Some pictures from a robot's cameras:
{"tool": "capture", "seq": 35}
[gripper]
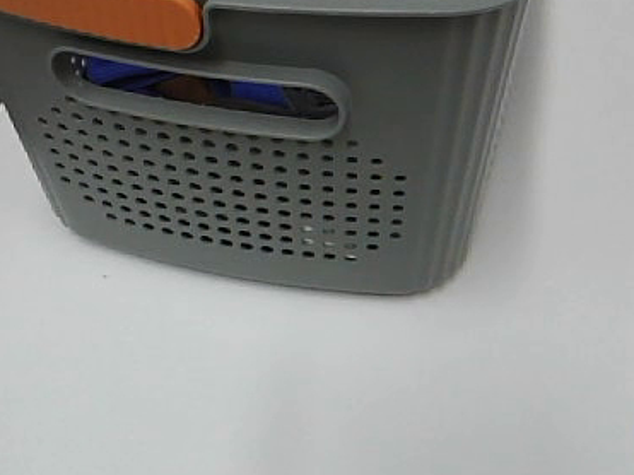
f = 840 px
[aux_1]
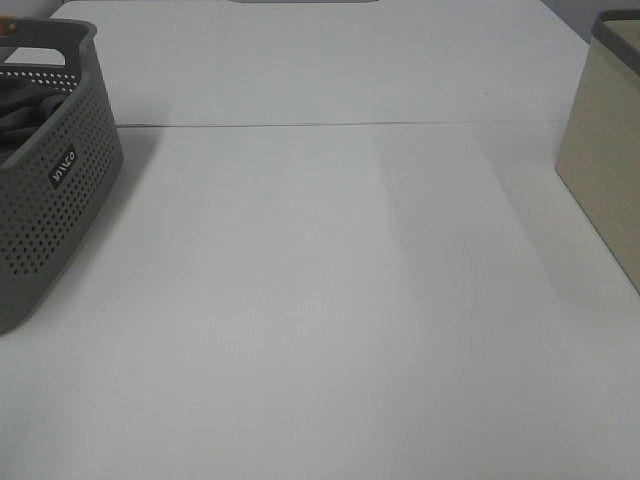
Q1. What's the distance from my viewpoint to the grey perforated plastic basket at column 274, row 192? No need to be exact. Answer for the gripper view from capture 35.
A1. Maybe 37 cm.

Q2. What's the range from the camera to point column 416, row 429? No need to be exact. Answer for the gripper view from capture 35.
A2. Approximately 39 cm.

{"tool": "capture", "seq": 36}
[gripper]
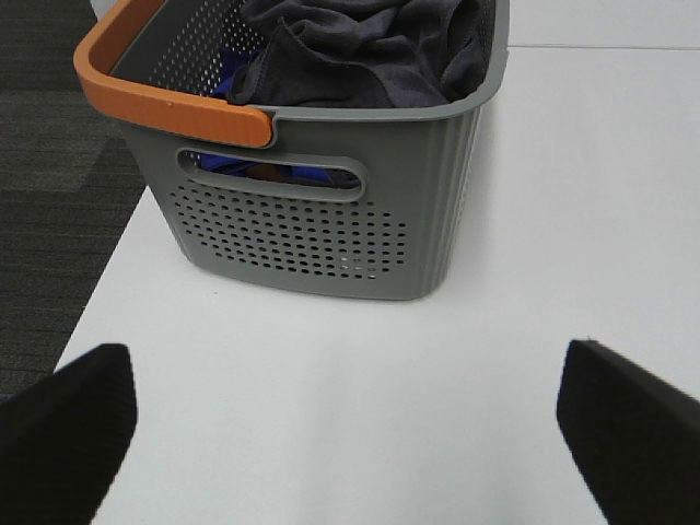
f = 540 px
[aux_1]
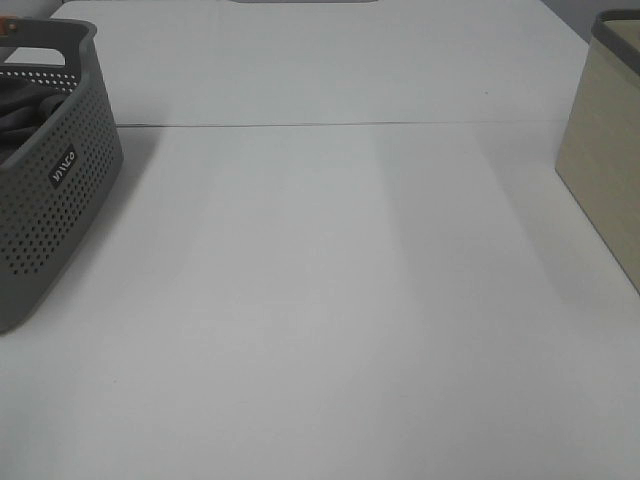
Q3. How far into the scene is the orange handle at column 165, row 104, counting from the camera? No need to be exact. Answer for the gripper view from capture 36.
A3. Roughly 30 cm from the viewpoint.

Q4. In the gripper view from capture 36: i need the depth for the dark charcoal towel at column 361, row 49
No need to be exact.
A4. 51 cm from the camera.

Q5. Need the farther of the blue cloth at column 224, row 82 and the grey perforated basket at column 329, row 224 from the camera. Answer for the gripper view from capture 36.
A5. The blue cloth is deeper.

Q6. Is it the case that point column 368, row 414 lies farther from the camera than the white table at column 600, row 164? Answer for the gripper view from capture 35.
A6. No.

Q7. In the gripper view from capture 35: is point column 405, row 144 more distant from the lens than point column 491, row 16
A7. Yes.

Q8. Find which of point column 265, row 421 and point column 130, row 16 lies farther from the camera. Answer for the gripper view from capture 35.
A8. The farther one is point column 265, row 421.

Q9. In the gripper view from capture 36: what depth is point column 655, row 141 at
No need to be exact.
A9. Somewhere near 56 cm.

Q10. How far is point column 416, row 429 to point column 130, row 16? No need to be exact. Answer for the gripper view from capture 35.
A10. I'd say 22 cm.

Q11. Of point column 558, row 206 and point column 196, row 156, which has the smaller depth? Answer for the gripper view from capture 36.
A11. Point column 196, row 156 is nearer.

